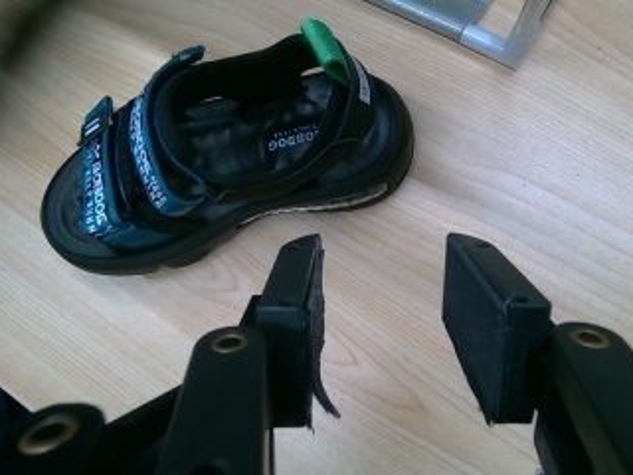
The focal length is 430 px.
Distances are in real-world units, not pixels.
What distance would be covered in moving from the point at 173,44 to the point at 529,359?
273mm

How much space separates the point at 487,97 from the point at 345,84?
113mm

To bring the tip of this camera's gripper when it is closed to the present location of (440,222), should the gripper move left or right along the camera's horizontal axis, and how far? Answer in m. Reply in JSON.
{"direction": "right", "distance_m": 0.048}

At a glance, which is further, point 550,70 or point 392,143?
point 550,70

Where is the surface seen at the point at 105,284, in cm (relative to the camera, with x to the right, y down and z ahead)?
(-11.8, 2.6, 25.1)

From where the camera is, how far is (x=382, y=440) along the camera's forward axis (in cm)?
20.9

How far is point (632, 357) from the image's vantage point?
6.1cm

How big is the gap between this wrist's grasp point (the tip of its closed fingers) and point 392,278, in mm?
114

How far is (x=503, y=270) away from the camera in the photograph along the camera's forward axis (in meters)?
0.081

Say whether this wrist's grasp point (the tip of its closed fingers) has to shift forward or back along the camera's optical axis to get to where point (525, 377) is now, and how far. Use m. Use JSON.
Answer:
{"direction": "back", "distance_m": 0.039}

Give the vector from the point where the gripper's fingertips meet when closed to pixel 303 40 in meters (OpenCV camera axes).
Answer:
(-0.022, -0.085, 0.055)

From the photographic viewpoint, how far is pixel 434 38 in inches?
9.46

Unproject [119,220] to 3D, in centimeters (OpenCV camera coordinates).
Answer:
(-8.2, -0.7, 18.6)

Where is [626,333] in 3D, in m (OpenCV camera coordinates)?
(0.150, 0.047, 0.196)

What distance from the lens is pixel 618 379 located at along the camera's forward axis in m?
0.057

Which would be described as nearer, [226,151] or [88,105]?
[226,151]

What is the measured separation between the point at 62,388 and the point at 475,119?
0.271m

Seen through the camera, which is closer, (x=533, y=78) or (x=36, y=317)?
(x=533, y=78)

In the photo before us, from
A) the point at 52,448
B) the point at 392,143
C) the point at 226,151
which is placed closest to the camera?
the point at 52,448

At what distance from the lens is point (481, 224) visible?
0.218 meters

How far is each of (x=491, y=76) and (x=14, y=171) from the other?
28.8cm

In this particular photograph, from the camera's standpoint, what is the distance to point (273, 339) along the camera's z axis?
75 millimetres

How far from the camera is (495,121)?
226mm

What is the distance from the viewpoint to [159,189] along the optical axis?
0.161m

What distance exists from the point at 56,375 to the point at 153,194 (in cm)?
14.8

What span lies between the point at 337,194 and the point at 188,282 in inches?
3.86

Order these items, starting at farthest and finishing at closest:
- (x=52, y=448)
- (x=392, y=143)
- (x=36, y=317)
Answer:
(x=36, y=317), (x=392, y=143), (x=52, y=448)
